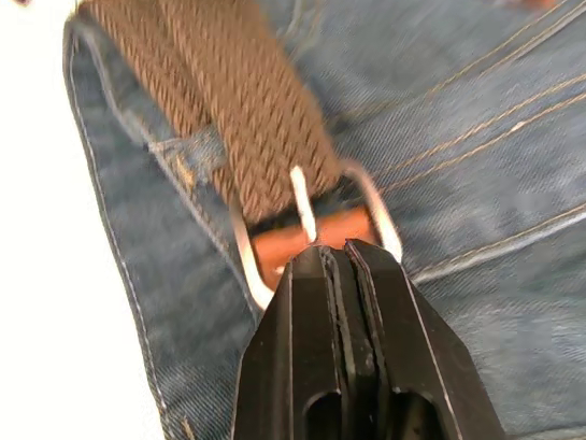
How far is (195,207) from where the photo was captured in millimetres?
152

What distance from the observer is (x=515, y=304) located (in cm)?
11.7

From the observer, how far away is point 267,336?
0.06m

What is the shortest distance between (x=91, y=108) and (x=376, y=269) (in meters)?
0.16

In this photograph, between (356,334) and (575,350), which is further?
(575,350)

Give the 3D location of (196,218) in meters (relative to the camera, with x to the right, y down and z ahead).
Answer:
(-0.034, 0.000, 0.153)

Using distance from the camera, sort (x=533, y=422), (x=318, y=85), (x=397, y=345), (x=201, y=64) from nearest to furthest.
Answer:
(x=397, y=345)
(x=533, y=422)
(x=201, y=64)
(x=318, y=85)

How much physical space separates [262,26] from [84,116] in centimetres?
8.9

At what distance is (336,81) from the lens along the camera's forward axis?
0.576 ft

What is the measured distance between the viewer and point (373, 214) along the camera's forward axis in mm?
118

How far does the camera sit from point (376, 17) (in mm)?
191

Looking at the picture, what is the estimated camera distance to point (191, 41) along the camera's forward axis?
0.14 m

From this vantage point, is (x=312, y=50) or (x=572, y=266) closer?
(x=572, y=266)

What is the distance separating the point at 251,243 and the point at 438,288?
5.6 cm

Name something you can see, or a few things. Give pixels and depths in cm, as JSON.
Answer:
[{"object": "buckle", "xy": [316, 229], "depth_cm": 11.3}]

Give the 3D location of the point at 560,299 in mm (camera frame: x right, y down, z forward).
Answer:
(76, 23, 116)

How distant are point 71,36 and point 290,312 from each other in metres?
0.16

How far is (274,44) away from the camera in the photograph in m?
0.14
